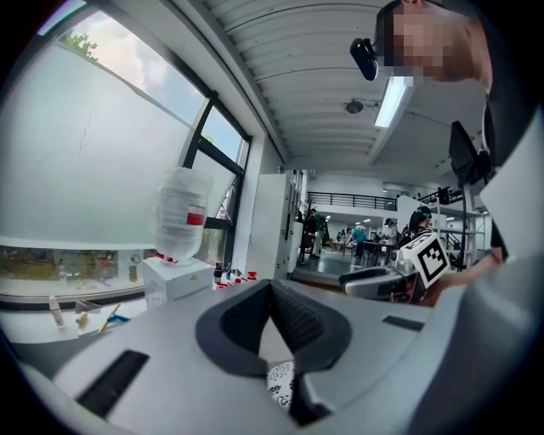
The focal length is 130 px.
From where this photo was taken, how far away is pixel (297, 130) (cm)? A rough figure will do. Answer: 203
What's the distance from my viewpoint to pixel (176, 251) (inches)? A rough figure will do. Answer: 20
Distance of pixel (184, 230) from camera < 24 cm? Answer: nope
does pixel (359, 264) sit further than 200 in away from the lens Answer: nope
